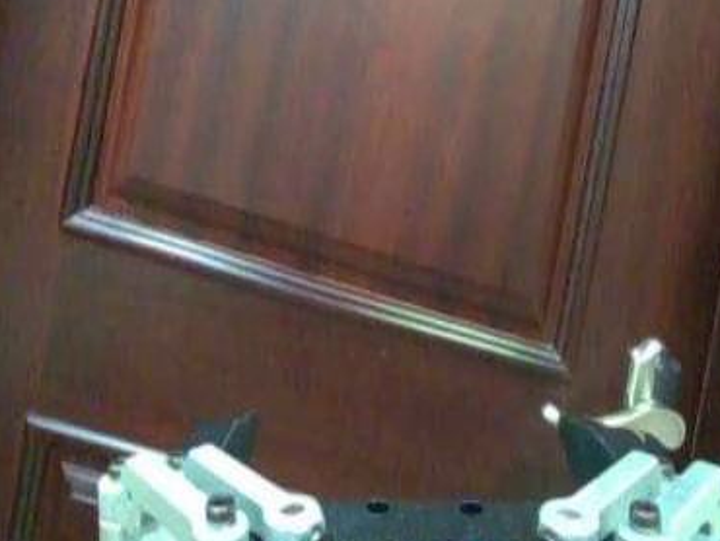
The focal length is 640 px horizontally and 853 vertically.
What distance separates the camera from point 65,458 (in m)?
0.528

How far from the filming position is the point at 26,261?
52.1 cm

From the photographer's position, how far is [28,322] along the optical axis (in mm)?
523

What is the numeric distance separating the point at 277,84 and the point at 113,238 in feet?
0.532

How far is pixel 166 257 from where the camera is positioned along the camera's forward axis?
1.692 feet

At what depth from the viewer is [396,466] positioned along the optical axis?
0.521 m

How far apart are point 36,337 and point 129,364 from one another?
0.255 feet

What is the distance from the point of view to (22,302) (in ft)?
1.715

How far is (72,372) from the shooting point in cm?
52.4

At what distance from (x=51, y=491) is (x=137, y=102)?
247 millimetres

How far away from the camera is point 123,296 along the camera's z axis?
521 millimetres

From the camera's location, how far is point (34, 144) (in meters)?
0.515

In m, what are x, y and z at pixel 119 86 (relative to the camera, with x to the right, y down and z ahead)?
(-0.195, -0.113, 0.513)

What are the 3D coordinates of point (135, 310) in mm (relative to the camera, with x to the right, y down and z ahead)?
(-182, 23, 521)

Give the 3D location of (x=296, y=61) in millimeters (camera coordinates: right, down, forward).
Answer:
(-51, -128, 510)

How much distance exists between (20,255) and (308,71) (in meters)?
0.260

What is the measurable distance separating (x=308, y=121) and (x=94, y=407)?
9.72 inches
